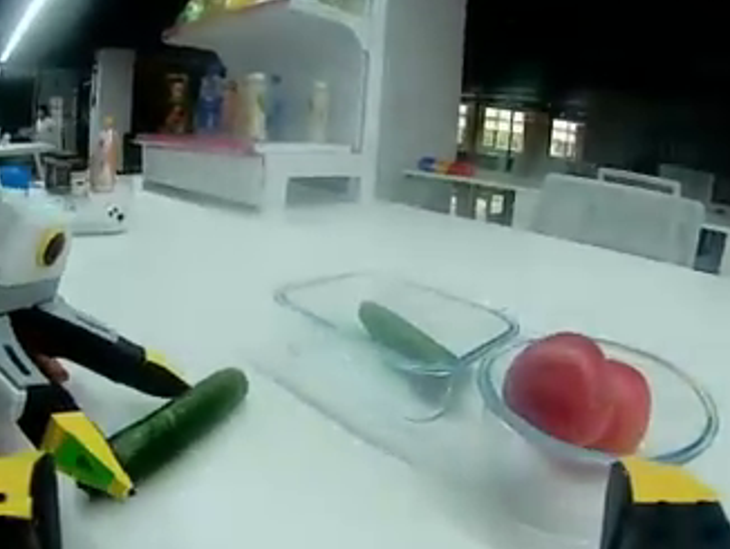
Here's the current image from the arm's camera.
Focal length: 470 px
point <258, 234> camera depth = 886 millimeters.
point <72, 285> rearward offset from point <256, 496> = 277 millimeters.
point <242, 283> camera depth = 613 millimeters.
